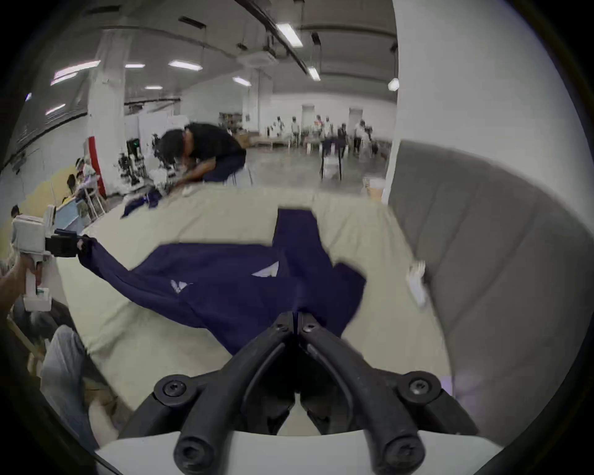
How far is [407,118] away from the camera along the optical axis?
0.75 m

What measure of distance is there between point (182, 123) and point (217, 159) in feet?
17.85

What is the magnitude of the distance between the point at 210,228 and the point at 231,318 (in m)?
0.43

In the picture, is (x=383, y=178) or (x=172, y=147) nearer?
(x=172, y=147)

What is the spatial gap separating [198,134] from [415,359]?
1.64 m

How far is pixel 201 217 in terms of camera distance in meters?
0.70

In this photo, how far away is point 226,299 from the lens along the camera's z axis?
1.116 feet

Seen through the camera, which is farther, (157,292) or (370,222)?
(370,222)

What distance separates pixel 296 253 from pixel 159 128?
5.90 m

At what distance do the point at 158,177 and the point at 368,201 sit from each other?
1377 mm

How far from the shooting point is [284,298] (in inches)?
12.93

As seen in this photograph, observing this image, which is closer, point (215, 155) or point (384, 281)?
point (384, 281)

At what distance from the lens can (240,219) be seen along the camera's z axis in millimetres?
684

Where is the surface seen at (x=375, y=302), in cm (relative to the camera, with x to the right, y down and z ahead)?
(18.7, 15.5, 37.8)

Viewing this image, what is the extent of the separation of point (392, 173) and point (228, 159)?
4.226 ft

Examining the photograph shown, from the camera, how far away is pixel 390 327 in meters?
0.32

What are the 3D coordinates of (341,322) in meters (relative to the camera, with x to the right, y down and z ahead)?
(0.089, 0.169, 0.319)

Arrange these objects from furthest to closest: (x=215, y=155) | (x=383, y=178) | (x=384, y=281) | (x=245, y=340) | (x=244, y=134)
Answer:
(x=244, y=134)
(x=383, y=178)
(x=215, y=155)
(x=384, y=281)
(x=245, y=340)

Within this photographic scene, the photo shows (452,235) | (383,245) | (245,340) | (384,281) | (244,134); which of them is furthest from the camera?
(244,134)

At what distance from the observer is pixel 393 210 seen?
30.90 inches

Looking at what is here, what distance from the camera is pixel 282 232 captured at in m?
0.59

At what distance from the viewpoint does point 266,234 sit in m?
0.60

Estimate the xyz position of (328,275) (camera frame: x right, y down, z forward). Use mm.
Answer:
(76, 93, 423)
